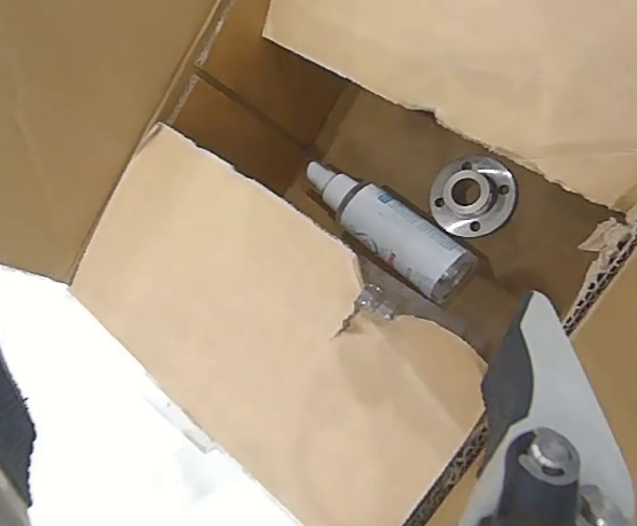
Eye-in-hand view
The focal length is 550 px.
<question>Could you estimate how far pixel (394,28) is from the camera?
(1) 26 centimeters (2) 57 centimeters</question>
<answer>(1)</answer>
<question>How long would a straight line from pixel (378,458) to pixel (84,166) be?
(1) 105 centimeters (2) 48 centimeters (3) 229 centimeters (4) 22 centimeters</question>
<answer>(4)</answer>
<question>What is the true 3D distance from pixel (411,430) to pixel (410,47)?
(1) 4 centimeters (2) 17 centimeters (3) 8 centimeters</question>
<answer>(2)</answer>
<question>Depth of pixel (433,376) from the viewer?
(1) 15 centimeters (2) 6 centimeters (3) 9 centimeters (4) 23 centimeters</question>
<answer>(4)</answer>
<question>Give me the depth of pixel (84,166).
(1) 17 centimeters (2) 30 centimeters</question>
<answer>(2)</answer>
<question>distance from pixel (433,376) to pixel (394,28)?
(1) 25 centimeters (2) 16 centimeters (3) 10 centimeters</question>
<answer>(2)</answer>
